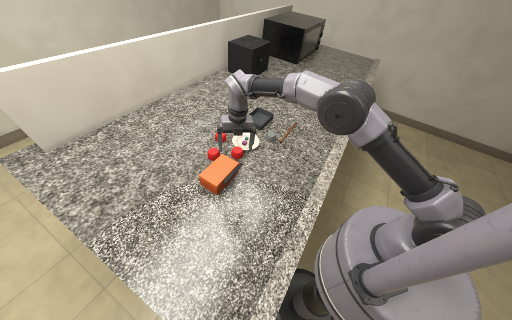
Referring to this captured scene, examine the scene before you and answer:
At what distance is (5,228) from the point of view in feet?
5.229

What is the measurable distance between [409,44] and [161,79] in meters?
3.425

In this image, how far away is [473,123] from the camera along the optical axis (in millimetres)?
2924

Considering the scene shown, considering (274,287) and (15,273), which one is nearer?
(274,287)

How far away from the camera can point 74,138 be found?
1065 mm

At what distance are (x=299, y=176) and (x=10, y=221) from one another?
2.466 m

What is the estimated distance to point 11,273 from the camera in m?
1.397

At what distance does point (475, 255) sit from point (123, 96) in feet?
5.104

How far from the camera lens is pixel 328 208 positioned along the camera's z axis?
204.1 cm

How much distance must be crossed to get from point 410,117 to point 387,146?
12.678ft

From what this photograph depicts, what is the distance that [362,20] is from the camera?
2.878m

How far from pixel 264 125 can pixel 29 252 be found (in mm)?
2092

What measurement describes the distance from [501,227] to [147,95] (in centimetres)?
161.2

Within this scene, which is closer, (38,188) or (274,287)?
(274,287)

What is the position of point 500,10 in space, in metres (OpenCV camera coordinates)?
(2.847, -1.741, 2.209)

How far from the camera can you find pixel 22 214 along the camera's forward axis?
66.25 inches

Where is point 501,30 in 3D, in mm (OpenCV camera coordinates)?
(2961, -1562, 2287)

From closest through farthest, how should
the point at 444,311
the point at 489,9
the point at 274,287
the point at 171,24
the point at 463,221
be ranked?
the point at 463,221, the point at 444,311, the point at 274,287, the point at 489,9, the point at 171,24

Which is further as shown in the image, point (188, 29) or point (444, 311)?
point (188, 29)

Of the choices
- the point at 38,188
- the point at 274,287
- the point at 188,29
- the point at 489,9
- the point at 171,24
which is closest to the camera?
the point at 274,287

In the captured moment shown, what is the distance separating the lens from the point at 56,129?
979mm

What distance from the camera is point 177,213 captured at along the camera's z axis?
839 mm

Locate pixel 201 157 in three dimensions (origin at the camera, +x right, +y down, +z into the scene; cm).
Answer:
(-30.8, -1.4, 107.3)
